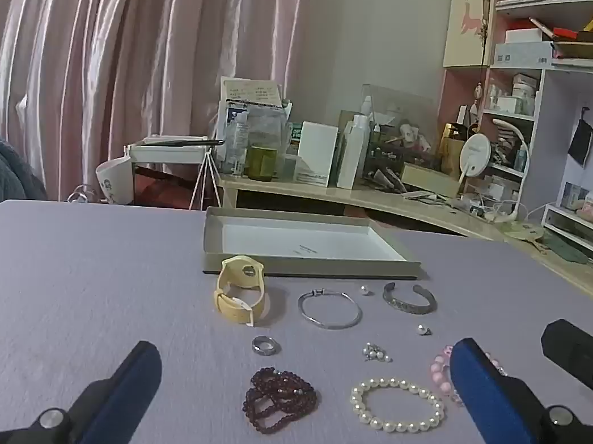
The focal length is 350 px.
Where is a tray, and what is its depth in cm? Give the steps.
Pixel: (295, 244)
Edge pixels: (203, 239), (402, 247)
Span in pixels = sqrt((402 - 203)^2 + (247 - 239)^2) = 199 px
True span ≈ 30.7 cm
Distance from the camera = focal length * true span / span in pixels = 350 * 30.7 / 199 = 54.0 cm
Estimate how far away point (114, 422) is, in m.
0.072
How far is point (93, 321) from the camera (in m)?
0.277
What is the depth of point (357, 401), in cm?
24.4
